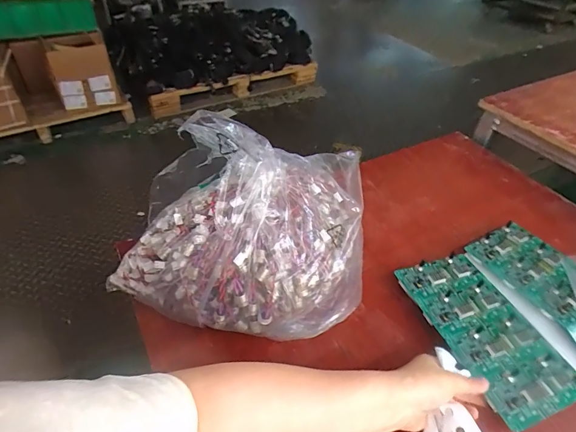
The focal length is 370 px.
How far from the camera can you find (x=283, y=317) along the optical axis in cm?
45.1

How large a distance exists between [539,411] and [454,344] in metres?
0.105

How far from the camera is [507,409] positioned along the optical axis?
412mm

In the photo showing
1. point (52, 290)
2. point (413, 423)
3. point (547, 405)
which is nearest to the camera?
point (413, 423)

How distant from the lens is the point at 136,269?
487 mm

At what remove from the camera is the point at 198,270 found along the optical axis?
430mm

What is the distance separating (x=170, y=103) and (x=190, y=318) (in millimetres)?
1823

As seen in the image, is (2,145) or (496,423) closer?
(496,423)

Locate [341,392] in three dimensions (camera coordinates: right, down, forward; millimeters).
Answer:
(51, 169, 350)

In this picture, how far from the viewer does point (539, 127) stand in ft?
2.516

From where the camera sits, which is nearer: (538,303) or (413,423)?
(413,423)

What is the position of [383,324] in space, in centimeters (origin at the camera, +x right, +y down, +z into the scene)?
(13.3, 15.2, 51.3)

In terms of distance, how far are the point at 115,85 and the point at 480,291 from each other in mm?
1859

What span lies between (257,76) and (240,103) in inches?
7.64

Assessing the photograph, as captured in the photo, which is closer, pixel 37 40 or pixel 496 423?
pixel 496 423

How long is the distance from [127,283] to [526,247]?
2.020 feet

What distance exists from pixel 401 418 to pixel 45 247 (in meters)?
1.522

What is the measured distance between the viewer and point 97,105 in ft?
5.980

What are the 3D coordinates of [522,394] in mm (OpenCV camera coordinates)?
(268, 205, 421)

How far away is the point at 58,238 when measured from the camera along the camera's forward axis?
1476mm

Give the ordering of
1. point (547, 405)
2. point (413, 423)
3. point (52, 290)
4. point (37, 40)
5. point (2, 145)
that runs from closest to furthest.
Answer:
point (413, 423)
point (547, 405)
point (52, 290)
point (37, 40)
point (2, 145)

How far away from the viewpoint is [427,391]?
363mm

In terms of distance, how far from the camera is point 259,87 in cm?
223.3
